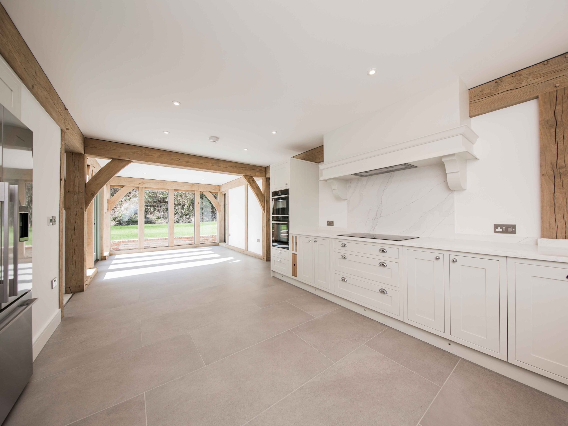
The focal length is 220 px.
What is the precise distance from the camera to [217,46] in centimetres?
176

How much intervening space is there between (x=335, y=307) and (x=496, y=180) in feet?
7.41

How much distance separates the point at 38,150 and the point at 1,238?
53.4 inches

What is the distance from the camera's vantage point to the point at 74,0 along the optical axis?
1406mm

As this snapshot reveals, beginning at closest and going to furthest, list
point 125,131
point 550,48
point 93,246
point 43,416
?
1. point 43,416
2. point 550,48
3. point 125,131
4. point 93,246

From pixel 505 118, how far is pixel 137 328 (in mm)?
4347

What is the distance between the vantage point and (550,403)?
4.43ft

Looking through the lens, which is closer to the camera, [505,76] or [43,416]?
[43,416]

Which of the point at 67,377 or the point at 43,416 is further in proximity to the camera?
the point at 67,377

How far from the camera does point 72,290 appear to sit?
11.9 ft

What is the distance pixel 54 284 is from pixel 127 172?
485 cm

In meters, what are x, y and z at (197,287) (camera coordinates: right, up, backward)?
(-1.44, -1.27, -3.77)

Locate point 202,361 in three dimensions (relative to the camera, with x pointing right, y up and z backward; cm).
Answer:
(-67, -125, -186)

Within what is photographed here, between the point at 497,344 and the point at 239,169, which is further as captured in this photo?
the point at 239,169

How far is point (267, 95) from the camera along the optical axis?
2.45m

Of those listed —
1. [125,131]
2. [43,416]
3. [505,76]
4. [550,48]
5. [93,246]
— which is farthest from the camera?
[93,246]

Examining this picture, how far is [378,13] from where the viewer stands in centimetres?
144

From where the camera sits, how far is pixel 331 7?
1.41 meters

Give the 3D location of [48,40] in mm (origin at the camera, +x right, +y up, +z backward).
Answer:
(-1762, 1297, -1719)

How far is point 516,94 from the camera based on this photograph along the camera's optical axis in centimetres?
193

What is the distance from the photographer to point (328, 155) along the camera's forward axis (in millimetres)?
3388

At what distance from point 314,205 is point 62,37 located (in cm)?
354

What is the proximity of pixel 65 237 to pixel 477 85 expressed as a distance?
231 inches
